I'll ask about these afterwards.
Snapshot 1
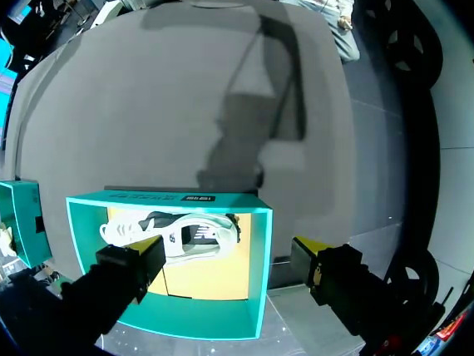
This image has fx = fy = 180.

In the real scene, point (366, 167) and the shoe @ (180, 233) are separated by 155.3 cm, point to point.
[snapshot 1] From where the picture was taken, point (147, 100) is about 34.8 cm away.
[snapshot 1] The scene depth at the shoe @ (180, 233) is 26.7 cm.
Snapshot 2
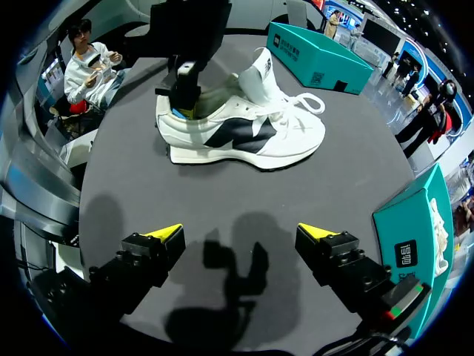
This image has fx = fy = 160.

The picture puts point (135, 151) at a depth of 26.8 cm.
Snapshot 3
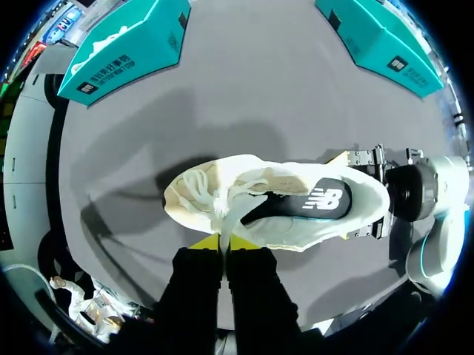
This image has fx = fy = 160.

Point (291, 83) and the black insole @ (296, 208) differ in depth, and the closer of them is the black insole @ (296, 208).
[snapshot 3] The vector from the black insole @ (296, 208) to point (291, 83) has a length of 20.8 cm.
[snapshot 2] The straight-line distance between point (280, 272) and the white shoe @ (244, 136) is 20.7 cm.
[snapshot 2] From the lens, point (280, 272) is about 19.0 cm away.
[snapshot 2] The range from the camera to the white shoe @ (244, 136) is 21.9 cm.
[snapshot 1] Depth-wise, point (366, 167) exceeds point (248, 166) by 84.3 cm.
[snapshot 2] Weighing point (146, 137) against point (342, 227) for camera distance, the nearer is point (342, 227).
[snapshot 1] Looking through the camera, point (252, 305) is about 31.2 cm away.
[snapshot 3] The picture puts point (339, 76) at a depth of 20.6 cm.
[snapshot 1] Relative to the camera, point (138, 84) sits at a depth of 34.3 cm.
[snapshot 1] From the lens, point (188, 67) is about 35.0 cm away.
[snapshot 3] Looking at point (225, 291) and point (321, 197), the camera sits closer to point (321, 197).
